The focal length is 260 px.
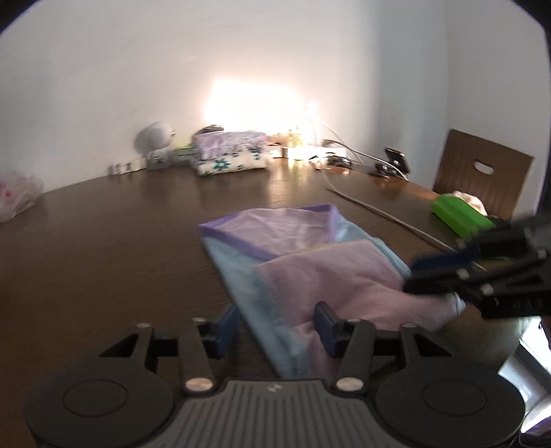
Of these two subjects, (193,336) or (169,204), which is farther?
(169,204)

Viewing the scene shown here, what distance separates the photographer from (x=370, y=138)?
905mm

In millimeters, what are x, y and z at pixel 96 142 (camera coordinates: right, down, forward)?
(-532, -316, 570)

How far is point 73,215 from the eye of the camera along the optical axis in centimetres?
35.1

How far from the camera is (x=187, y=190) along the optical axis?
0.435m

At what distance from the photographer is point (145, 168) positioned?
0.640m

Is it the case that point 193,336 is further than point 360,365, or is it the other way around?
point 193,336

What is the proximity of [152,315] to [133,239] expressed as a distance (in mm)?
143

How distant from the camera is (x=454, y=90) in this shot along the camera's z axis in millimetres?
880

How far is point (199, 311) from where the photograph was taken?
178 mm

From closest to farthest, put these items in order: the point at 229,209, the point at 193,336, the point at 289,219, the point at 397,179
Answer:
the point at 193,336 → the point at 289,219 → the point at 229,209 → the point at 397,179

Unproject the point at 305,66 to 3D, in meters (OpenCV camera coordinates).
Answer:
(0.092, -0.602, 0.689)

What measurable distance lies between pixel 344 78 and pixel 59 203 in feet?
3.116

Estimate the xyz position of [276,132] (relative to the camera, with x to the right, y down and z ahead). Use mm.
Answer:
(-5, -378, 772)

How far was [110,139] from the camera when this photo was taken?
23.04 inches

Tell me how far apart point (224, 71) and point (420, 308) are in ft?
2.554

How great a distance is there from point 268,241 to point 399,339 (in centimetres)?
18.2

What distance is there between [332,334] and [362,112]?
0.967 metres

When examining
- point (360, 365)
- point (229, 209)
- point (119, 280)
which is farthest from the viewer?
point (229, 209)

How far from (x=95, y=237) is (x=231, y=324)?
266mm

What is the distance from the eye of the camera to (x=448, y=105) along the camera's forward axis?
946 millimetres

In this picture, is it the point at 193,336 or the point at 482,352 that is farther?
the point at 482,352

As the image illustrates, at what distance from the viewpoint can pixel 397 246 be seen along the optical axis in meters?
0.273
